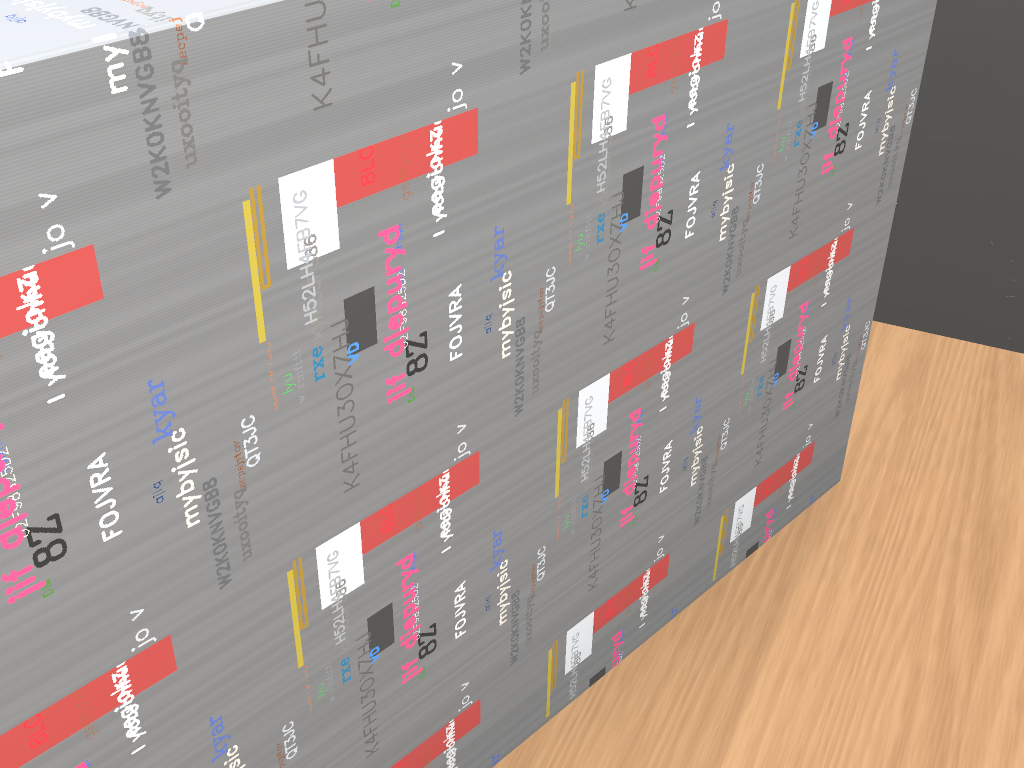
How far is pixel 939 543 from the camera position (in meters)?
0.357

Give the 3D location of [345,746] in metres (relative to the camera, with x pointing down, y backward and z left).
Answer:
(0.071, -0.239, 0.033)

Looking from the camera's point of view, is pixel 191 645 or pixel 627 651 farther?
pixel 627 651

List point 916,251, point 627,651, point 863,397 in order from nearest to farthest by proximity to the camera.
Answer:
point 627,651
point 863,397
point 916,251

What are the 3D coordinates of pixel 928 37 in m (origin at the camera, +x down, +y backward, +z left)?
(-0.086, -0.303, -0.103)

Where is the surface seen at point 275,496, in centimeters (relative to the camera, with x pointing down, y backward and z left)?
(1.8, -19.6, 3.8)

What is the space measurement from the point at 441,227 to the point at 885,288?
57.1 centimetres

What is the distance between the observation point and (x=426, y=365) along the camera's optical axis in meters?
0.211

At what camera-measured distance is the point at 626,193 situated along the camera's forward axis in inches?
9.23

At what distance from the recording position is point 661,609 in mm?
321

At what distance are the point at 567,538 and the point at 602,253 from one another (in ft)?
0.225

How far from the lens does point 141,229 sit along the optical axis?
158 millimetres

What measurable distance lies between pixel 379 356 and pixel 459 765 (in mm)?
117

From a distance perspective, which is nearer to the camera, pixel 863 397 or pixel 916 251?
pixel 863 397

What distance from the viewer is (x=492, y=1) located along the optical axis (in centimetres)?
18.8

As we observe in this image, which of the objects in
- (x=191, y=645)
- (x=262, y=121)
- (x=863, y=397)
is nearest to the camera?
(x=262, y=121)

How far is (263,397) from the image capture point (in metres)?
0.186

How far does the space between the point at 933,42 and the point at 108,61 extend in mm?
581

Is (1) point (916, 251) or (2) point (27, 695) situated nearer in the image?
(2) point (27, 695)

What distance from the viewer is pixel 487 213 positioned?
0.679ft

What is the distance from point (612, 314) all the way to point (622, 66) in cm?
5.2

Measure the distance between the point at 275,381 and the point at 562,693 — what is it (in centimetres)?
14.4

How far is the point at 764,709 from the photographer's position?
0.304 meters
